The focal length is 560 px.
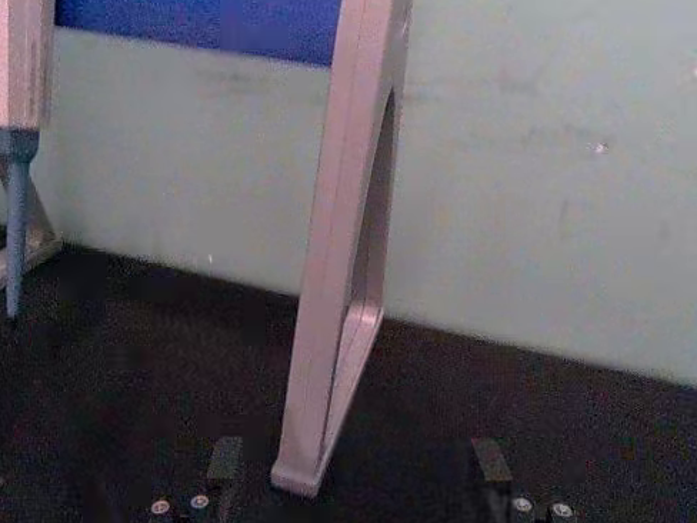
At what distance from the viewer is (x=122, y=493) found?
282 millimetres

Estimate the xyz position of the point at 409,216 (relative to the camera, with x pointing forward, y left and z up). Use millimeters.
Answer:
(395, -42, 31)

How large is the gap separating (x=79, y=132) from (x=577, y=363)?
414 mm

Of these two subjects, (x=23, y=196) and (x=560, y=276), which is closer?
(x=23, y=196)

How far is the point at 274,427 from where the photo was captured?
1.079 ft

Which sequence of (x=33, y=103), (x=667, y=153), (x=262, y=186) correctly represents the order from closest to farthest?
(x=33, y=103) < (x=667, y=153) < (x=262, y=186)

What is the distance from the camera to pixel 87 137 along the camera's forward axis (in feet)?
1.426

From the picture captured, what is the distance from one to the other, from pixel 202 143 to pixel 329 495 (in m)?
0.262

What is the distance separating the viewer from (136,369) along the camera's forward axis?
0.359 metres

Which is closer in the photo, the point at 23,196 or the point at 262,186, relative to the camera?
the point at 23,196

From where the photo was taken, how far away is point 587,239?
374 mm

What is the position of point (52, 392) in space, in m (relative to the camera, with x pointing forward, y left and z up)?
(0.335, 0.182, -0.080)

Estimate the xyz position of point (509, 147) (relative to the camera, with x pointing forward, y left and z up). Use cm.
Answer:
(36.0, -10.1, 7.2)

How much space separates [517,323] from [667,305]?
0.098 meters

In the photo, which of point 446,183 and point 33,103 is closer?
point 33,103

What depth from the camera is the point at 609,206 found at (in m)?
0.362

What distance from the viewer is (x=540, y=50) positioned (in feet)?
1.085

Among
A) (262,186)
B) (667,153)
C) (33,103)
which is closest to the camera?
(33,103)

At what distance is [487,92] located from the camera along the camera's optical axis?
13.67 inches

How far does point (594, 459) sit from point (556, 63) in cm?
23.3

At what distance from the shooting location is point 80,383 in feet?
1.126

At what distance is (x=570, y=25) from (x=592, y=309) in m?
0.187

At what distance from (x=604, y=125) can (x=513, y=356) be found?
16.7 cm
